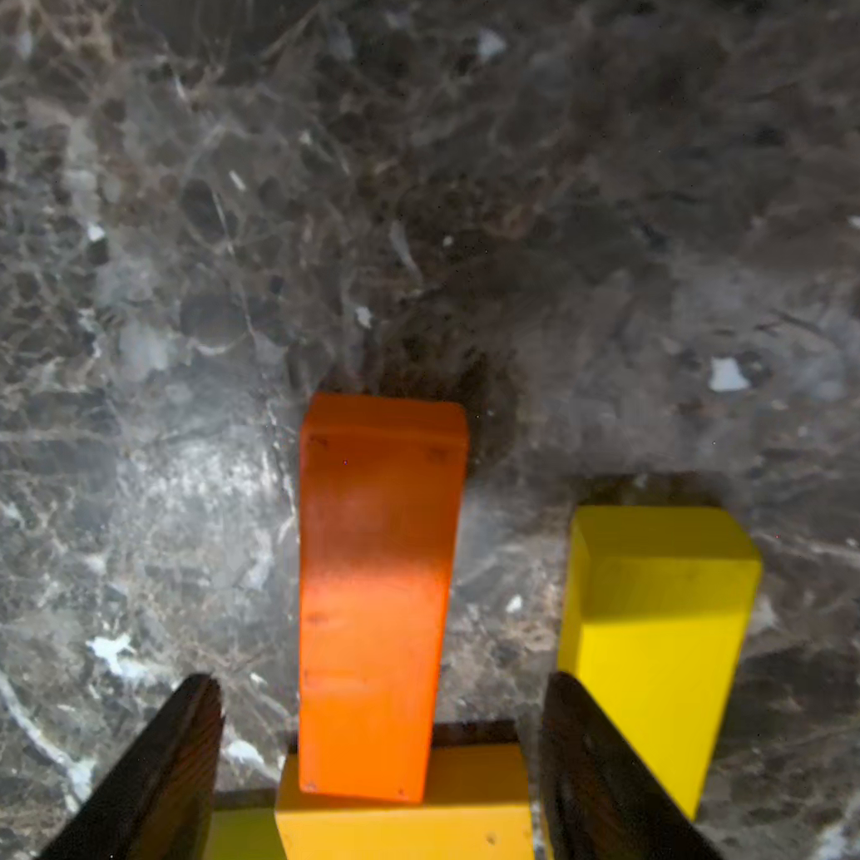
Q1. Figure out the distance from the fingertips to the amber block at [404, 825]. [inches] Number only.
A1. 2.3

Q2. Determine the lateral and vertical displacement of the end effector required to align it with the yellow block at [655, 628] in the gripper frame. [inches]
A2. right 2.1, up 0.0

Q3. Euclidean distance, fingertips → the orange block at [374, 593] in inches? Number only.
A3. 0.7

Q4. How far does the hand have to reach forward to get level with the yellow block at [655, 628] in inches? Number only.
A4. 0.5

